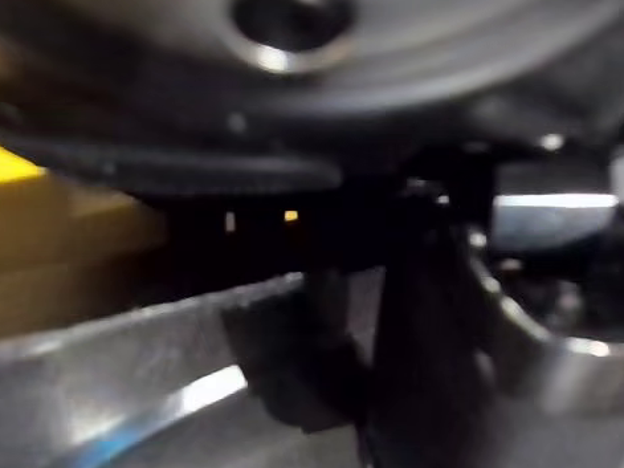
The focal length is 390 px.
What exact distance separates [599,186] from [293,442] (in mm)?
90

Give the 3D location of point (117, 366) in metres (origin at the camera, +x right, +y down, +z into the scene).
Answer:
(-0.047, 0.032, 0.092)

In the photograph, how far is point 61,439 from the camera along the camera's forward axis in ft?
0.289

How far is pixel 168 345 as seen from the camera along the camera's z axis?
0.315 ft

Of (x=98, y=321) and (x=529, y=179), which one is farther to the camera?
(x=98, y=321)

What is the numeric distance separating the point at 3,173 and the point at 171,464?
0.270ft

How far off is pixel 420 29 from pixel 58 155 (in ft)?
0.146

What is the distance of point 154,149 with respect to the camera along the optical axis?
0.200 ft

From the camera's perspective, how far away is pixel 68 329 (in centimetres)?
8.0

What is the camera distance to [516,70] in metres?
0.047

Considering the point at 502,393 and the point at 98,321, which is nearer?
the point at 502,393

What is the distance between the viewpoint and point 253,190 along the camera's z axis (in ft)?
0.209

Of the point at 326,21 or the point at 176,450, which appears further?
the point at 176,450

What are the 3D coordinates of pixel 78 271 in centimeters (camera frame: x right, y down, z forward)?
(-4.5, 0.7, 7.4)

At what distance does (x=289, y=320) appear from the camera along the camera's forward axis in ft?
0.320

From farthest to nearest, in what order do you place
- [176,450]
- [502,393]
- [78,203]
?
[176,450] > [78,203] > [502,393]

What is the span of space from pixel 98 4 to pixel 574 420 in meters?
0.069

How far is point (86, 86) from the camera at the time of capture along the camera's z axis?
54 mm

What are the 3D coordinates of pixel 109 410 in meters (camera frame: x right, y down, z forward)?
(-0.050, 0.044, 0.092)

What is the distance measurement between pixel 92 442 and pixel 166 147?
78 millimetres

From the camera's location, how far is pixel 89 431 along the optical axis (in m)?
0.091

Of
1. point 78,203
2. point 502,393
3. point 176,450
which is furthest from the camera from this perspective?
point 176,450

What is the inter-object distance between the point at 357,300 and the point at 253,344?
0.030 meters
